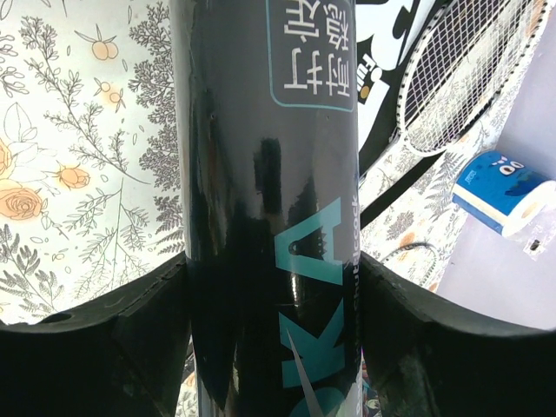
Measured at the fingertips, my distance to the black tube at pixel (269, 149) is 65 mm.
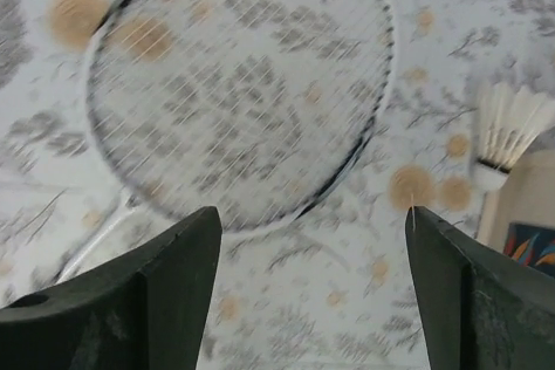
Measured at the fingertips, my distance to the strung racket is 197 mm.
